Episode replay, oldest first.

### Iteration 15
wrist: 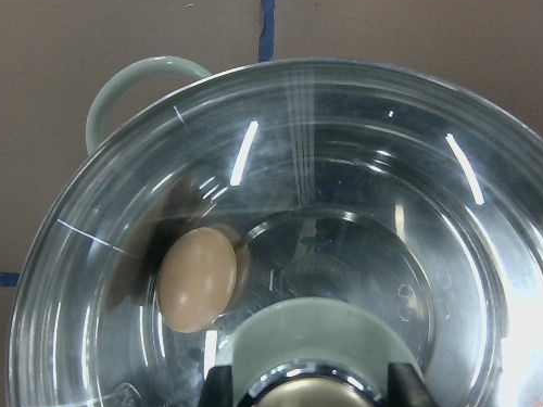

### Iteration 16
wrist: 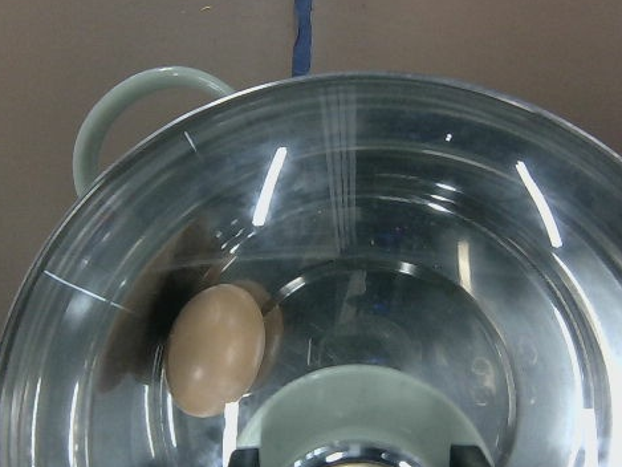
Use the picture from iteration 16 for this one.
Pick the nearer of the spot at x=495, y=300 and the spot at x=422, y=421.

The spot at x=422, y=421.

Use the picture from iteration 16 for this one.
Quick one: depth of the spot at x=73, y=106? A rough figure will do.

35 centimeters.

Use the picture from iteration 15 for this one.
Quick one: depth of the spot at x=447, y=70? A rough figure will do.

33 centimeters.

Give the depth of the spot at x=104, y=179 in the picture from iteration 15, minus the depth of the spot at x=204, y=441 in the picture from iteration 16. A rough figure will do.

-6 centimeters.

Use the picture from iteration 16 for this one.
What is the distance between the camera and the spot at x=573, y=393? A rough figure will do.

25 centimeters.

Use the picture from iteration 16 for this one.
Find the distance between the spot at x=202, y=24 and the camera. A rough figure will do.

34 centimeters.

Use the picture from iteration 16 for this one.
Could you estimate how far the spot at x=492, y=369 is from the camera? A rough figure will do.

28 centimeters.

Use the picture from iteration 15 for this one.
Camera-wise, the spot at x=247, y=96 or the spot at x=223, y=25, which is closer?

The spot at x=247, y=96.

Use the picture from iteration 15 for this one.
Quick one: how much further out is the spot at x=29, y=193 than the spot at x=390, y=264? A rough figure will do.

8 centimeters.

